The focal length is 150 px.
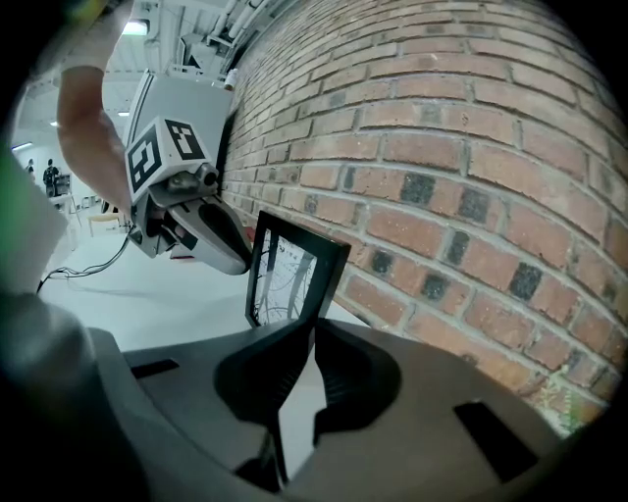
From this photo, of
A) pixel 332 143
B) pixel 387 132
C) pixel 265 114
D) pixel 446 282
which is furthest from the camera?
pixel 265 114

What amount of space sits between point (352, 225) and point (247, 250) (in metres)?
0.169

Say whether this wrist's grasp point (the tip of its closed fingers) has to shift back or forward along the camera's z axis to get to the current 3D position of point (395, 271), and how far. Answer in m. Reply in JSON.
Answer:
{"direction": "forward", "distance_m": 0.096}

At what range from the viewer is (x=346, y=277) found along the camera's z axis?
26.3 cm

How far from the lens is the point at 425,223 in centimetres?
16.9

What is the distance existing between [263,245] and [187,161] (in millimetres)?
130

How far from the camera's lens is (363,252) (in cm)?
23.7

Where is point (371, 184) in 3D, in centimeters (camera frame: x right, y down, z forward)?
(8.9, -10.1, 21.6)

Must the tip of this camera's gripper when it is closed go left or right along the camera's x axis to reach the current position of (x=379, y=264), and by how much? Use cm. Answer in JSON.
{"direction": "right", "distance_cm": 10.7}

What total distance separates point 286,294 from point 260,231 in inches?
2.67

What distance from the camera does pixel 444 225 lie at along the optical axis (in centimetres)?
15.3

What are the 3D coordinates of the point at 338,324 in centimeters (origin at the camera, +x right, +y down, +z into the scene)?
(1.6, 5.3, 9.7)

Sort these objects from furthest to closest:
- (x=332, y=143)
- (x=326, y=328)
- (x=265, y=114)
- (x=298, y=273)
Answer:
(x=265, y=114), (x=332, y=143), (x=298, y=273), (x=326, y=328)

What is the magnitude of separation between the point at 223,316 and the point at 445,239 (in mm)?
325

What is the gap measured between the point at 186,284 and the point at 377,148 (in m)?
0.406

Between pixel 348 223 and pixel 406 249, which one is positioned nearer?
pixel 406 249

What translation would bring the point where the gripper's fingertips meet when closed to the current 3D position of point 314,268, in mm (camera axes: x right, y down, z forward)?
(7, -38, 6)

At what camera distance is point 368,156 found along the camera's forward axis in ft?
0.693

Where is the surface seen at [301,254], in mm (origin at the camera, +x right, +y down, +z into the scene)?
(-11, 5, 120)

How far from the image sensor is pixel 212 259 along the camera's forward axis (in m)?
0.143

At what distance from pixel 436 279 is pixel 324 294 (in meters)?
0.163

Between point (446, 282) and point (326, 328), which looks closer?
point (326, 328)

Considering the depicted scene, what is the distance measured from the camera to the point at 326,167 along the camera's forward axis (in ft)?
0.890

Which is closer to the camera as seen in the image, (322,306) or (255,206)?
(322,306)

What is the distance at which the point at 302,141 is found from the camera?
1.016ft

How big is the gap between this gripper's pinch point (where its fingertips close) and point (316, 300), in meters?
0.016

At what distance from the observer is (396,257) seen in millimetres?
200
